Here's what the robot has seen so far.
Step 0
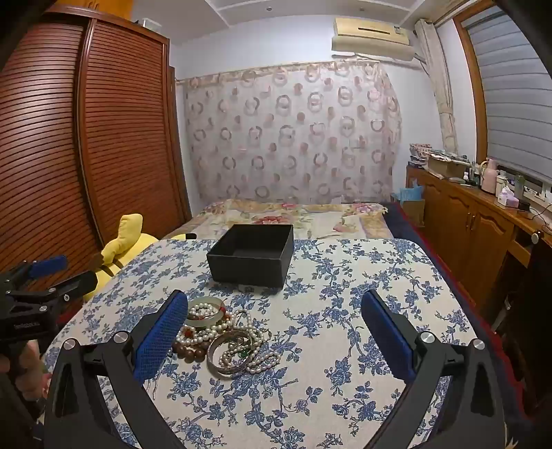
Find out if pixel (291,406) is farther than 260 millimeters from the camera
No
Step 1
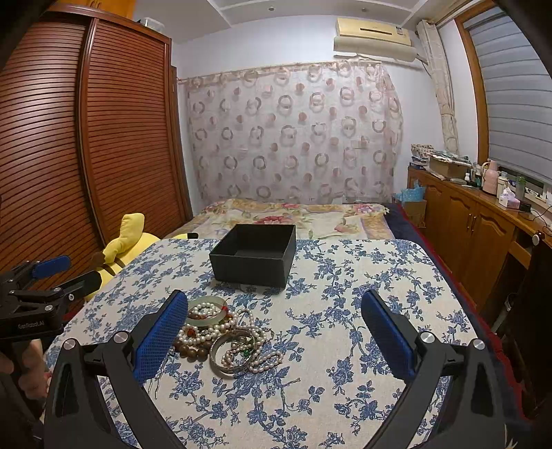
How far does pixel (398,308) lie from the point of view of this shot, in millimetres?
262
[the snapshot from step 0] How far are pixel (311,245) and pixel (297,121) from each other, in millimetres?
1881
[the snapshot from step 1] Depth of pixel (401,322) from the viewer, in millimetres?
72
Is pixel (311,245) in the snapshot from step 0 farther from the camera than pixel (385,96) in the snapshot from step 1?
No
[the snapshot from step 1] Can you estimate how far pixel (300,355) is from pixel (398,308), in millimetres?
162
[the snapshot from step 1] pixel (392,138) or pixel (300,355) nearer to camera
pixel (300,355)
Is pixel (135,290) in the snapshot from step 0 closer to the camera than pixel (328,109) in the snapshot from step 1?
Yes
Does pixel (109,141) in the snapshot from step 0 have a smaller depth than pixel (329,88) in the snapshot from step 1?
Yes
